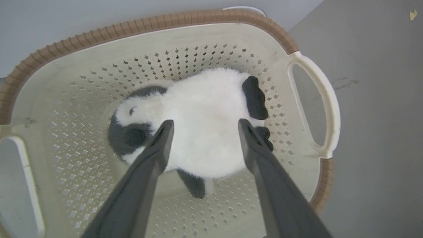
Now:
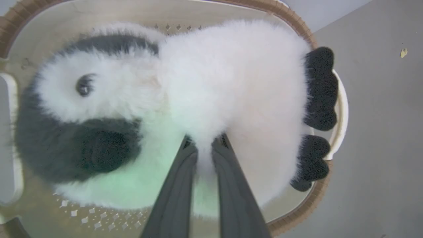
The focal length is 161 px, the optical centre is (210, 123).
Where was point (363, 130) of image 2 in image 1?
[378, 100]
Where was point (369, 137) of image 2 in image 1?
[387, 105]
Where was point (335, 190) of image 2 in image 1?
[357, 169]
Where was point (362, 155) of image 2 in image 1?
[382, 127]
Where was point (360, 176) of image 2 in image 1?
[383, 149]
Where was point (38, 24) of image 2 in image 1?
[32, 81]
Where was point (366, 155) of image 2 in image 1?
[386, 126]
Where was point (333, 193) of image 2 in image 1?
[357, 173]
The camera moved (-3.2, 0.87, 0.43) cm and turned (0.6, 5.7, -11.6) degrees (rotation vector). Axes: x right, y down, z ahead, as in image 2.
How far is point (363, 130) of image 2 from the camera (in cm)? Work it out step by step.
Same point in image 1: (378, 100)
Lens distortion: too large to triangulate
Depth ≈ 42.5 cm
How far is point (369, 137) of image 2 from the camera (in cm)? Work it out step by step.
Same point in image 1: (387, 105)
Lens distortion: too large to triangulate
Depth ≈ 43.0 cm
